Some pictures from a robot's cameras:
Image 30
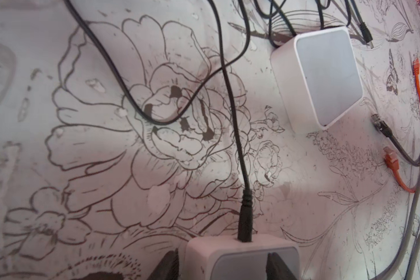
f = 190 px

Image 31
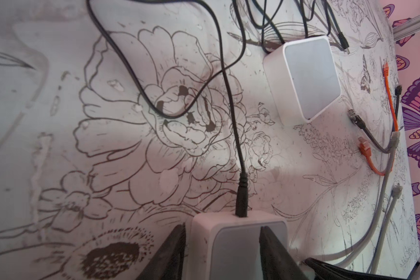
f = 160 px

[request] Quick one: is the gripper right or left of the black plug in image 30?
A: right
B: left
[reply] B
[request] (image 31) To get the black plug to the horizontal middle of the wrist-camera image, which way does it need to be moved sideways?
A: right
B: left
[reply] B
